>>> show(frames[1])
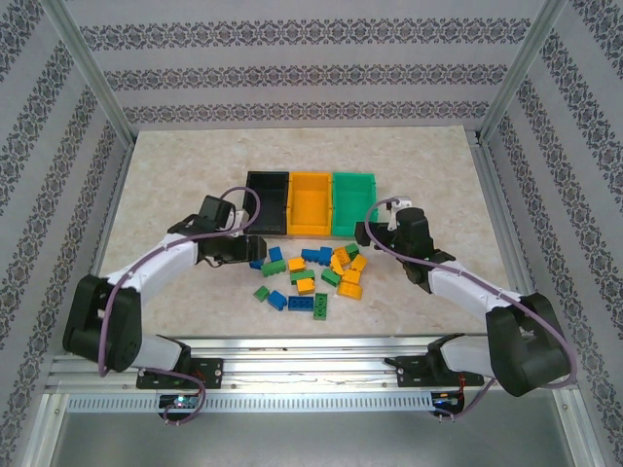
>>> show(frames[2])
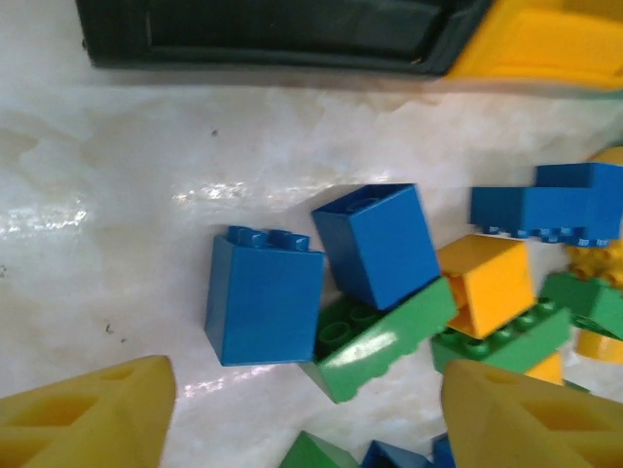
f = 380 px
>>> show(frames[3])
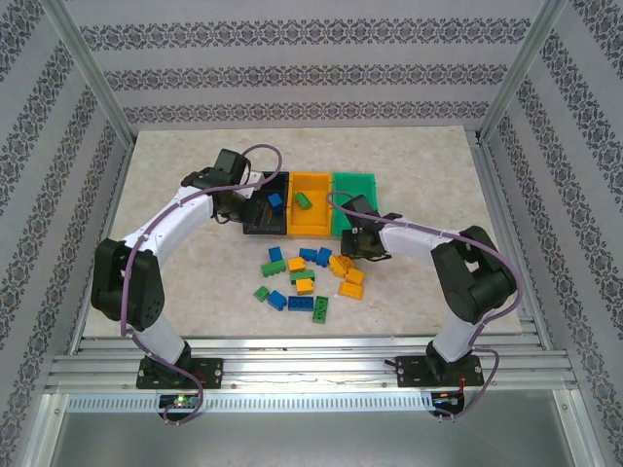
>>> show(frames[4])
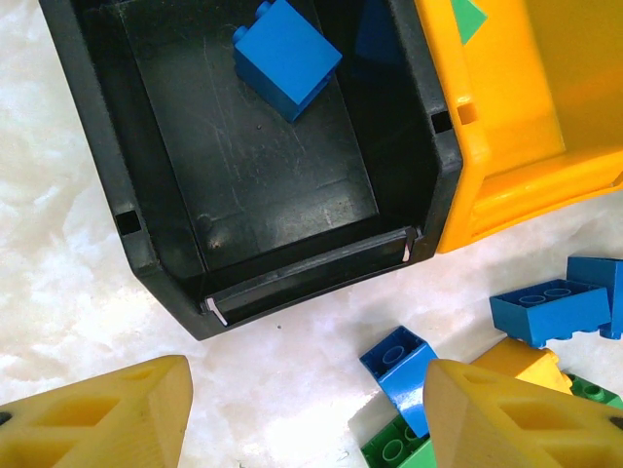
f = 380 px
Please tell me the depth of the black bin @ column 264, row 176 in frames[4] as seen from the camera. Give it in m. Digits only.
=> 0.203
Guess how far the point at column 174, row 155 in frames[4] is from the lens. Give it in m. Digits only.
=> 0.197
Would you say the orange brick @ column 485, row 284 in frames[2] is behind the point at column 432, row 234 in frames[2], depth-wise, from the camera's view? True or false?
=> False
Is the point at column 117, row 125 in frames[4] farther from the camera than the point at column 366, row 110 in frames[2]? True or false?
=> False
